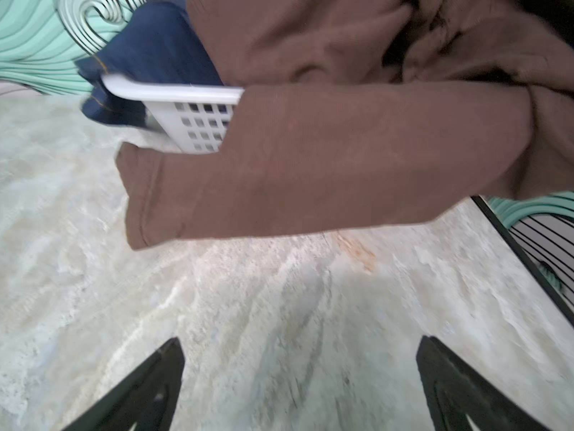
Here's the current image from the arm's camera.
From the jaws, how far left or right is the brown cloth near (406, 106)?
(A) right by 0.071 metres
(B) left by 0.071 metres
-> A
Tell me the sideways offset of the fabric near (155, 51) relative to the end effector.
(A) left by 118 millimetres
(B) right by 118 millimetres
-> A
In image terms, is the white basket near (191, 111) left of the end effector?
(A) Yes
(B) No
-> A
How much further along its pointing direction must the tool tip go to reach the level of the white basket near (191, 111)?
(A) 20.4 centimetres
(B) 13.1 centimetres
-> B
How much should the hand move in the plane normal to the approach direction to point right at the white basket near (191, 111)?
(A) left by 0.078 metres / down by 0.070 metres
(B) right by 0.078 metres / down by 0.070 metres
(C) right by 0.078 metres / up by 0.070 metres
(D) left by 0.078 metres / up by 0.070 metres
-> D
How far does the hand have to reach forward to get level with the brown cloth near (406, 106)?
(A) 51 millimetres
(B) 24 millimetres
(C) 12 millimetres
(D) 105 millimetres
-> D
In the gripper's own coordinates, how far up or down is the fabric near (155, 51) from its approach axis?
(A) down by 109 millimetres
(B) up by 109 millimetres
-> B
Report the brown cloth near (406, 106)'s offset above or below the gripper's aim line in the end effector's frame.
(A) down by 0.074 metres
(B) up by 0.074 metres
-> B
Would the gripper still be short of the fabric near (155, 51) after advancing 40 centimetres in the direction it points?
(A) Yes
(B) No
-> B
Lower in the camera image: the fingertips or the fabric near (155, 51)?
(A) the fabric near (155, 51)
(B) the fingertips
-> B
